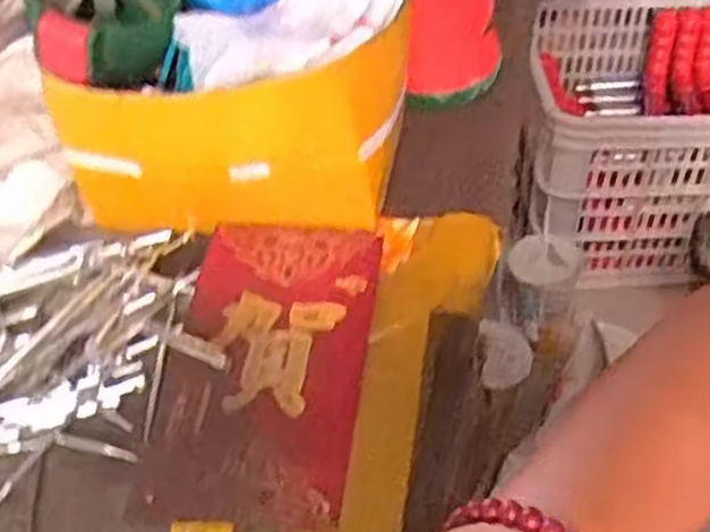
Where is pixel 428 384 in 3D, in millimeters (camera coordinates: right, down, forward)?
(34, 54, 393)

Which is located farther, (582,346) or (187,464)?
(582,346)

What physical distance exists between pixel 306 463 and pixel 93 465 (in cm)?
8.9

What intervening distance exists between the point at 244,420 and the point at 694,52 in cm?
116.9

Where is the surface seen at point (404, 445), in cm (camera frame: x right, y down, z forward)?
(2.2, 7.7, 37.1)

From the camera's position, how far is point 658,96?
135.8 cm

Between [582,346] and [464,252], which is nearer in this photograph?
[464,252]

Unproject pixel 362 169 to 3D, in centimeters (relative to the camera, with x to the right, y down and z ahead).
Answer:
(0.5, -4.8, 44.4)

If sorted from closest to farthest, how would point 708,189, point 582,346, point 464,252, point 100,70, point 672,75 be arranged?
point 100,70 < point 464,252 < point 582,346 < point 708,189 < point 672,75

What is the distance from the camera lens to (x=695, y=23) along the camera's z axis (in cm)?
131.2

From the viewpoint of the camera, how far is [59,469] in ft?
1.25

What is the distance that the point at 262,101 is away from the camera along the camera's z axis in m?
0.41

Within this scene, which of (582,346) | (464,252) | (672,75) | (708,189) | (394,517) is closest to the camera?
(394,517)

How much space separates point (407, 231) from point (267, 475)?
0.518 ft

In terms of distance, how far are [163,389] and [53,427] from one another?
4.8 cm

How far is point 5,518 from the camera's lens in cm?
37.0

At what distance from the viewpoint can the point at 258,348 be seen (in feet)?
1.36

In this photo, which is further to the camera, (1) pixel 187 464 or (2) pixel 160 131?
(2) pixel 160 131

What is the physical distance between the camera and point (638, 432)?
314 millimetres

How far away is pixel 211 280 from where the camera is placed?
44.5 cm

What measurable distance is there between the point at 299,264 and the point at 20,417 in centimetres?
14.2

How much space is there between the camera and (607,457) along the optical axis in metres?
0.31

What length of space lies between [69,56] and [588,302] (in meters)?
0.97
